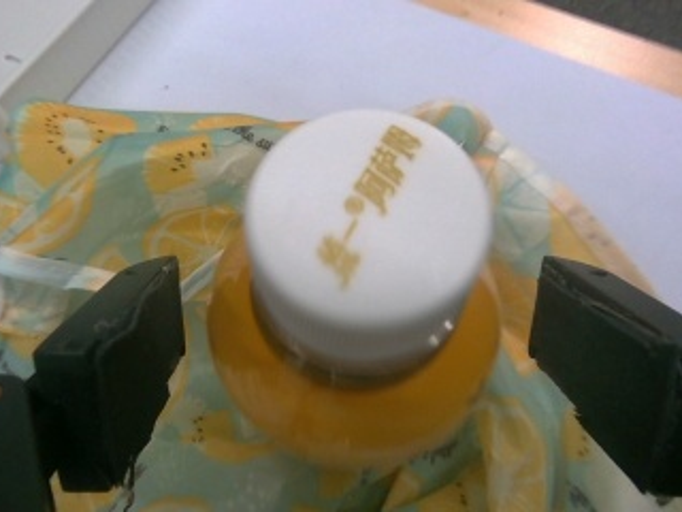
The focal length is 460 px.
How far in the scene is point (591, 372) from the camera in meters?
0.080

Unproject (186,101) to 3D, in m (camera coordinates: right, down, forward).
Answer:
(-0.092, -0.091, 0.269)

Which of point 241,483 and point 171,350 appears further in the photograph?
point 241,483

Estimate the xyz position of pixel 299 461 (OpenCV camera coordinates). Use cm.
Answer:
(-1.3, 6.2, 13.8)

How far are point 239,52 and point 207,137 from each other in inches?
6.47

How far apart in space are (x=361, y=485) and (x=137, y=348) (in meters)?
0.100

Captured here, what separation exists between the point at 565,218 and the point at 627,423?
0.093m

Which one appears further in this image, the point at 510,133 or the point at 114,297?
the point at 510,133

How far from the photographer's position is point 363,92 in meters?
0.274

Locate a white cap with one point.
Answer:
[369,229]

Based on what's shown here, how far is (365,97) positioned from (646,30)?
126.1cm

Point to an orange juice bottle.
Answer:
(350, 406)

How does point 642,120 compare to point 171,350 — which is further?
point 642,120

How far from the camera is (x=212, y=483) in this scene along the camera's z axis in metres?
0.136

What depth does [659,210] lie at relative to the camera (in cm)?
24.9

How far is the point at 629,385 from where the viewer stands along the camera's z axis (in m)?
0.072

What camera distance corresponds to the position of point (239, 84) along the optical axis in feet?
0.900

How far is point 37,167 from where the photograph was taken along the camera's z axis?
0.176 meters

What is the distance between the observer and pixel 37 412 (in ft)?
0.202
